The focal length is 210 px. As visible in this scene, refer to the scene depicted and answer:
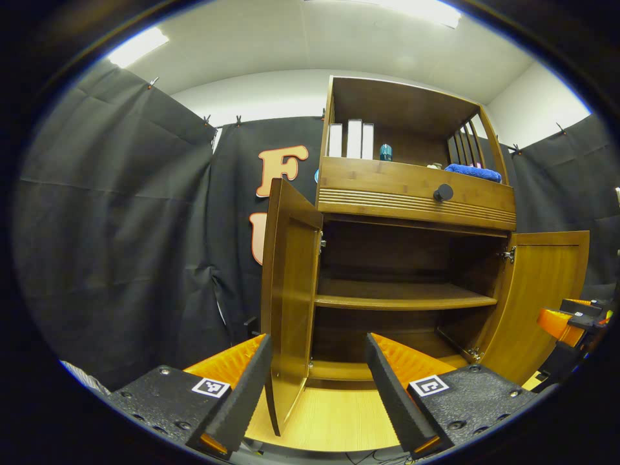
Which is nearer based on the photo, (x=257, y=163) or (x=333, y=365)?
(x=333, y=365)

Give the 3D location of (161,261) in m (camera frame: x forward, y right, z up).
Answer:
(0.743, -0.667, -0.141)

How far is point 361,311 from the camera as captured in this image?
2.600 ft

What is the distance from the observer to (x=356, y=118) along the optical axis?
2.507 feet

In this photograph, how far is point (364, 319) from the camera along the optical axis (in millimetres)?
783

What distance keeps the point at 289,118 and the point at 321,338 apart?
1328 mm

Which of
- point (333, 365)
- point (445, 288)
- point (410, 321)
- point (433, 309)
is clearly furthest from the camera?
point (410, 321)

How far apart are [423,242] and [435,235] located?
0.07 metres

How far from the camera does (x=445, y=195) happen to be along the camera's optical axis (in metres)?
0.37

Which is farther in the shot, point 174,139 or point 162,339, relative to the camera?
point 174,139

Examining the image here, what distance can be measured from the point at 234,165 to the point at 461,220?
1.15 meters

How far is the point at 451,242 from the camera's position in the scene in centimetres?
71.9

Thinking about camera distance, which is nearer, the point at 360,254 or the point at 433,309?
the point at 433,309

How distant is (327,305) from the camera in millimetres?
448

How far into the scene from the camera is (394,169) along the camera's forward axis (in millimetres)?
436

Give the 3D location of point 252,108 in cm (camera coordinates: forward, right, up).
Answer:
(111.6, -39.6, 93.8)

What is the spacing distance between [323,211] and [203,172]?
3.059 ft

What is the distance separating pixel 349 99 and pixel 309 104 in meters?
0.55

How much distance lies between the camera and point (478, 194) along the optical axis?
1.288ft

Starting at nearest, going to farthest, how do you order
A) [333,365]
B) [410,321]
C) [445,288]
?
[333,365], [445,288], [410,321]

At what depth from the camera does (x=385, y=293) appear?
55.8 cm

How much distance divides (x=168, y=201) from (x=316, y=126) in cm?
89.1

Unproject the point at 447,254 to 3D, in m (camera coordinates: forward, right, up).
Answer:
(0.719, 0.572, -0.103)
